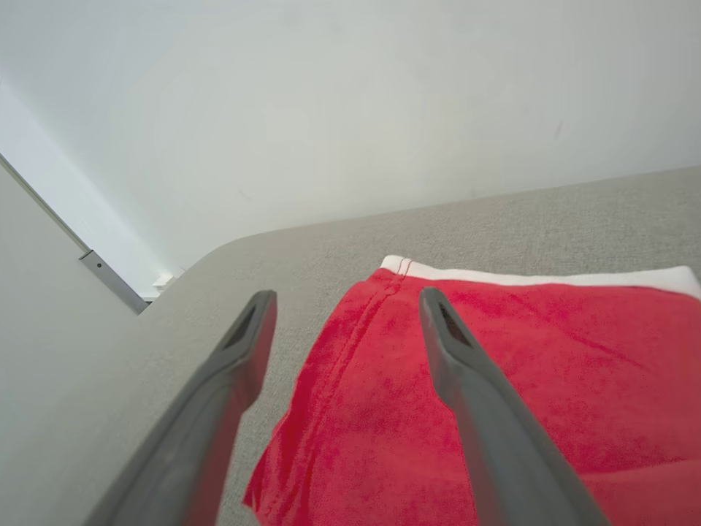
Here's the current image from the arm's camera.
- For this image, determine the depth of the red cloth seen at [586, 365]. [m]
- 0.122 m
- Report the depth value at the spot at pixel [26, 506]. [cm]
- 30.3 cm
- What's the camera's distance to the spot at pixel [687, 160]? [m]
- 0.387 m
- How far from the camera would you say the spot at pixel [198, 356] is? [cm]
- 34.8 cm
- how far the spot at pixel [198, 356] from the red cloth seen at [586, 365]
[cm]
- 32.9 cm
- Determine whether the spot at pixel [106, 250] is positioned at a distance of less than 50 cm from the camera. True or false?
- false
